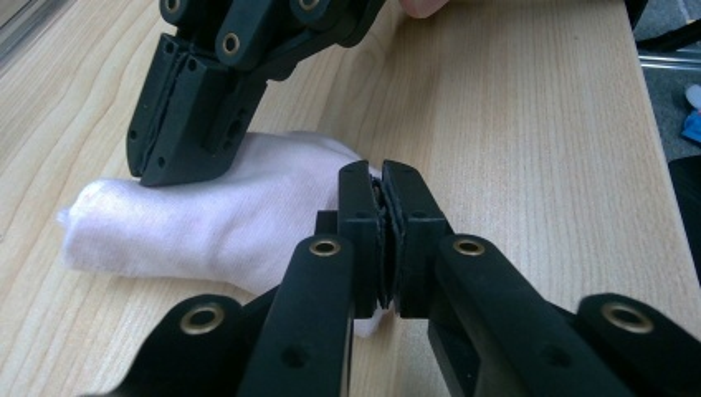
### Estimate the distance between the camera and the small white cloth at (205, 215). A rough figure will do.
About 0.10 metres

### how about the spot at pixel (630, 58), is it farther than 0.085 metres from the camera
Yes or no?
Yes

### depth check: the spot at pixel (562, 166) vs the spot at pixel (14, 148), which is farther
The spot at pixel (14, 148)

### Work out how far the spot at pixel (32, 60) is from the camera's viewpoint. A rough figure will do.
About 0.18 metres

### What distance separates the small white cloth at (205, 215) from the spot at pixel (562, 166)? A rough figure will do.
About 0.12 metres

